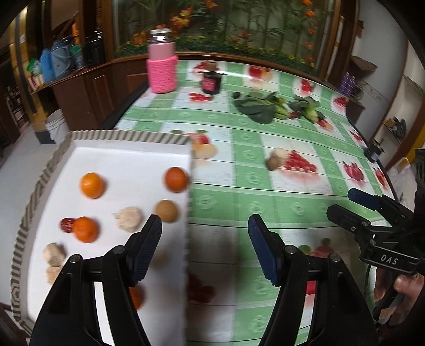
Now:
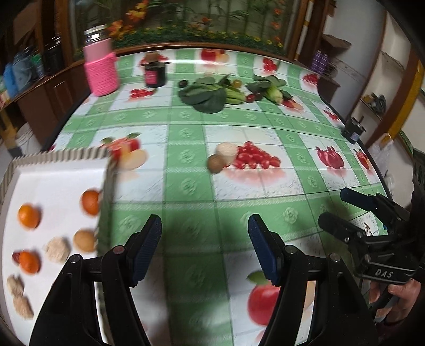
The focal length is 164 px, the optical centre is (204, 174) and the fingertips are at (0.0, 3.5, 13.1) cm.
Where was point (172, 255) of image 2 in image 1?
[244, 227]
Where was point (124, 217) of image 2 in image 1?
[201, 195]
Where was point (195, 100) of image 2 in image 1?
[250, 111]
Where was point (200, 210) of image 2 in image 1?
[263, 196]
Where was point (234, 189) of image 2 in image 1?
[285, 183]
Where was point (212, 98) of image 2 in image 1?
[265, 112]
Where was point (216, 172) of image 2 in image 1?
[271, 169]
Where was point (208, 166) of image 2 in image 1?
[267, 164]
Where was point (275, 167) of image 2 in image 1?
[313, 172]
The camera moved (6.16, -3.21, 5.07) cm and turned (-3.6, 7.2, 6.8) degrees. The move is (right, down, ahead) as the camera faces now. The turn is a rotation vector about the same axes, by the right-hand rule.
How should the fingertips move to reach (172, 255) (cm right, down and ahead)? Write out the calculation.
In image 1: (244, 227)
Lens distortion: too large to triangulate
Estimated depth ≈ 14.7 cm
Right of the camera ≈ -3.2 cm
Down from the camera ≈ 8.1 cm
From the fingertips = (right, down, depth) - fingertips = (-3.2, 8.1, 14.7) - (0.0, 3.5, 13.1) = (-3.2, 4.6, 1.6) cm
Between the fingers? no
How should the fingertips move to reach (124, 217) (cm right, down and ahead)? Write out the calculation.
In image 1: (201, 195)
Lens distortion: too large to triangulate
Estimated depth ≈ 16.5 cm
Right of the camera ≈ -9.0 cm
Down from the camera ≈ 4.8 cm
From the fingertips = (right, down, depth) - fingertips = (-9.0, 4.8, 16.5) - (0.0, 3.5, 13.1) = (-9.0, 1.3, 3.4) cm
Between the fingers? no
